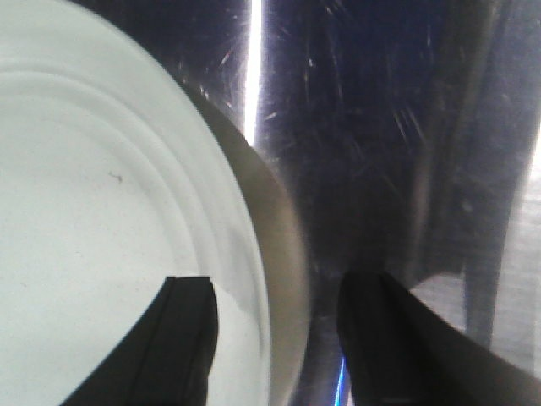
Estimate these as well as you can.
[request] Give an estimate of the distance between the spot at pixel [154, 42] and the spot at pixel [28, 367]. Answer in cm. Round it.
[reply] My estimate is 12 centimetres.
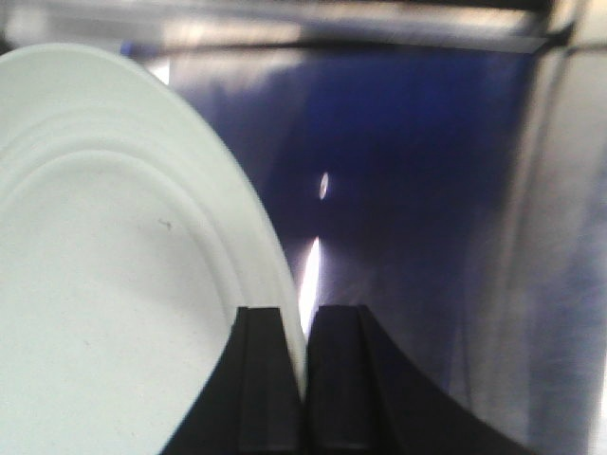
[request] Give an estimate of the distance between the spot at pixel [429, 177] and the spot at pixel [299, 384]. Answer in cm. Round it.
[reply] My estimate is 30 centimetres.
